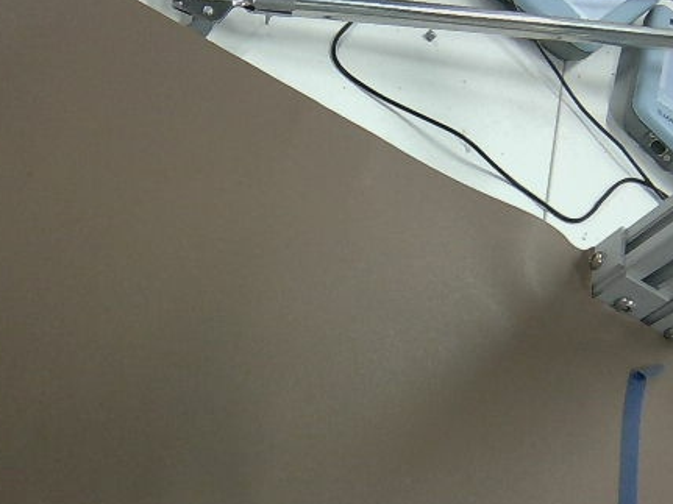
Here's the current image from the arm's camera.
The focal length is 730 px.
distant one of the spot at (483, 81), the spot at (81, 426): the spot at (483, 81)
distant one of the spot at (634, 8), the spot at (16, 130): the spot at (634, 8)
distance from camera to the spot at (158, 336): 10.0 inches
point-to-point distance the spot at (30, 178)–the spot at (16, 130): 0.9 inches
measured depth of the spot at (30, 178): 10.5 inches
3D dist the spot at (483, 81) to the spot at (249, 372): 17.2 inches
